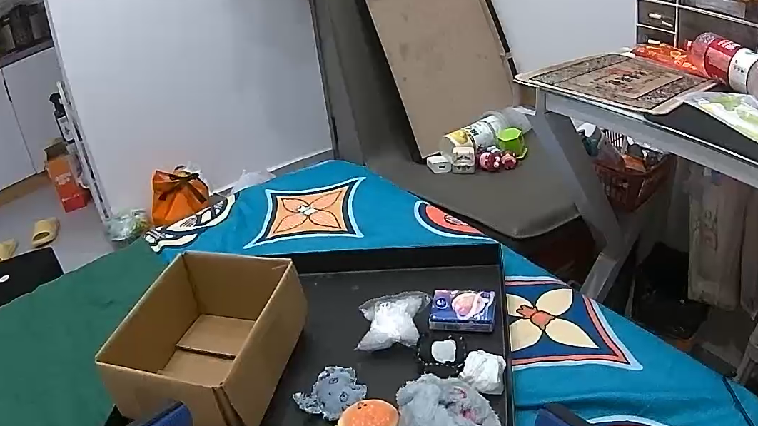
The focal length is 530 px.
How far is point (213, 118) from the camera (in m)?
1.708
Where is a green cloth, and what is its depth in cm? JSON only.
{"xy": [15, 382], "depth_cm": 60.2}
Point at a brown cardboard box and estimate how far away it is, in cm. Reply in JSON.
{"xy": [209, 340], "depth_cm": 59.8}
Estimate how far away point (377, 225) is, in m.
0.779
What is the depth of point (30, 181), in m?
2.394
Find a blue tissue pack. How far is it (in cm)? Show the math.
Pixel: (459, 311)
Endpoints: (431, 310), (495, 312)
Size in pixels = √((495 - 431)² + (312 - 310)²) = 64 px
Real size ≈ 7.0 cm
Depth = focal length × real size / size in pixels = 530 × 7.0 / 64 = 58.0 cm
